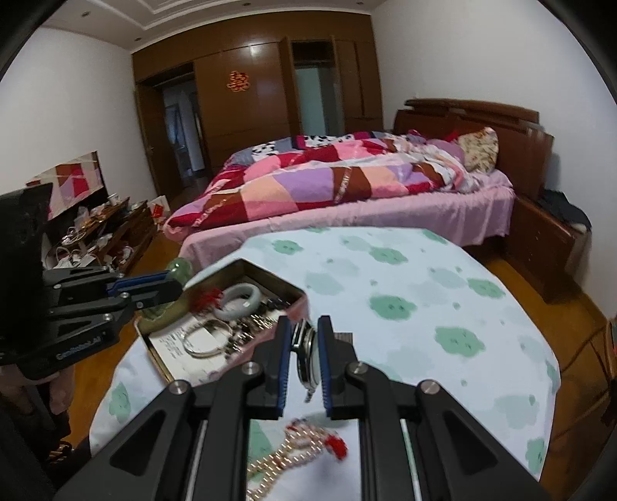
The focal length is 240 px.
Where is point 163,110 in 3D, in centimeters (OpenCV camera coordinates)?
(-229.6, -255.4, 282.7)

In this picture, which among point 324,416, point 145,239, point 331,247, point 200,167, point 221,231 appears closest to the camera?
point 324,416

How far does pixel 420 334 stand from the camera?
0.838 feet

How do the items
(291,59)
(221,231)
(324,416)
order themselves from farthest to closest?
(291,59) → (221,231) → (324,416)

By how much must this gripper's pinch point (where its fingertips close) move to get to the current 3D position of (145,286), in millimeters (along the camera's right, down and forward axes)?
(-114, -19, 15)

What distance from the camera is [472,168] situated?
115.1 cm

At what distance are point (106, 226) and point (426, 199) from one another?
7.618ft

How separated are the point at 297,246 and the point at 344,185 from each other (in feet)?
2.067

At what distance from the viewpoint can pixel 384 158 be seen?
1156mm

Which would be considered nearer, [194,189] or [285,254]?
[285,254]

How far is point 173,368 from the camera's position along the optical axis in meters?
0.243

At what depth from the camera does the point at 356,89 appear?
2.614m

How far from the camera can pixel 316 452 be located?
163 mm

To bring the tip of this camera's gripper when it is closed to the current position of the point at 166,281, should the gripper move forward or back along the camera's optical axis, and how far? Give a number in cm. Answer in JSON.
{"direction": "forward", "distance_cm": 2.9}

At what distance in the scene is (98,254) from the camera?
1.205m

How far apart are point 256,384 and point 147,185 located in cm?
345.1

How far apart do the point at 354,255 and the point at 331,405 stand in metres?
0.356

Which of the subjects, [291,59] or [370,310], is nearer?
[370,310]

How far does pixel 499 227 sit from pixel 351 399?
156.9 cm

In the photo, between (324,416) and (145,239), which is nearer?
(324,416)

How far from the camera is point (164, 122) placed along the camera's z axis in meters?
2.924

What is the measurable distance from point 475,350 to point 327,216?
790mm

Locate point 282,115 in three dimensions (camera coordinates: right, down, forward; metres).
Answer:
(-0.258, -2.023, 2.772)

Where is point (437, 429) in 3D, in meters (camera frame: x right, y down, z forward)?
(0.038, 0.046, 0.045)

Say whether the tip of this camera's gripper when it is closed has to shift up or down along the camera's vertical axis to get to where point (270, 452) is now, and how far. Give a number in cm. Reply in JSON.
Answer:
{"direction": "down", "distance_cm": 14.1}

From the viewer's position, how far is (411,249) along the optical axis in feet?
1.290

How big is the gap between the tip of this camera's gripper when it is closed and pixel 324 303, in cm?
20.3
